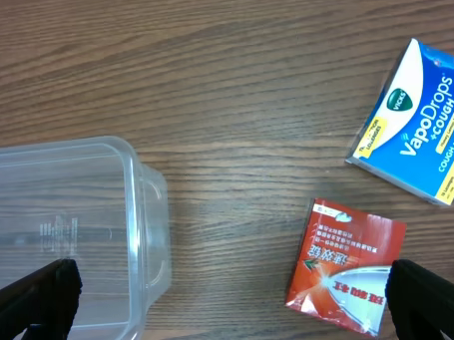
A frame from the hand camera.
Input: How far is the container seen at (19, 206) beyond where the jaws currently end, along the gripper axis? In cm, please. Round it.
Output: about 20 centimetres
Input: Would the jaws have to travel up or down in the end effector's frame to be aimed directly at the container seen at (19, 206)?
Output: down
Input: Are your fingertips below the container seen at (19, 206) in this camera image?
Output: yes
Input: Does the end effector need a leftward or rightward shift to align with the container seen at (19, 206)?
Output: left
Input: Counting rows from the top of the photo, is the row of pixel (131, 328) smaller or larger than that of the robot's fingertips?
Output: larger
